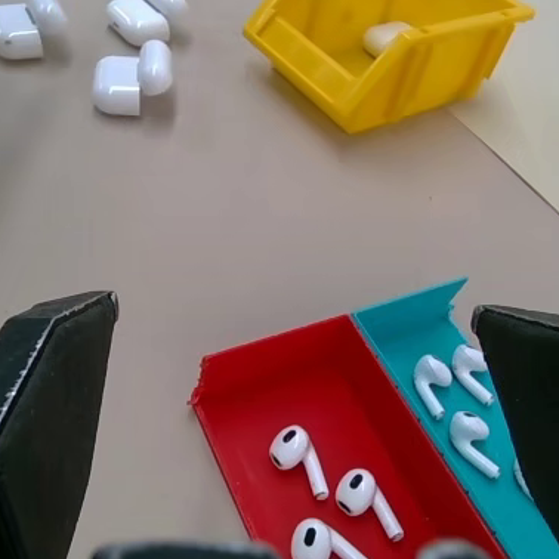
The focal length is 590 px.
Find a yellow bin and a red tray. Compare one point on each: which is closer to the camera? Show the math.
Yellow bin: pixel (308, 25), depth ≈ 43.9 cm
Red tray: pixel (315, 376), depth ≈ 27.0 cm
Compare the depths: 27.0 < 43.9
Answer: red tray
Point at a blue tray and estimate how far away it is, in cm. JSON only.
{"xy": [404, 329], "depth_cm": 29.5}
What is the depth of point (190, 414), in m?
0.251
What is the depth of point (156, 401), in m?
0.252
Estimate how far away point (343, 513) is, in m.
0.232
